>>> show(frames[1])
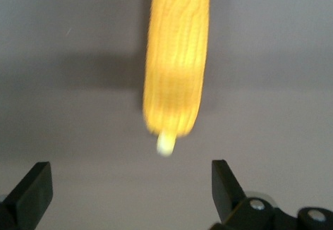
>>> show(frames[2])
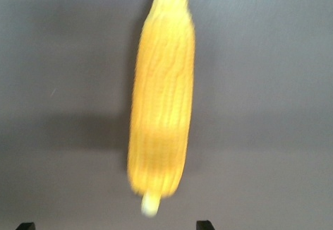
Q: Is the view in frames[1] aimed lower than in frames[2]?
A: yes
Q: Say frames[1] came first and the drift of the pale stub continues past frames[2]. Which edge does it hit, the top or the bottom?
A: the bottom
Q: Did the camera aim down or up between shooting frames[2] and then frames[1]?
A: down
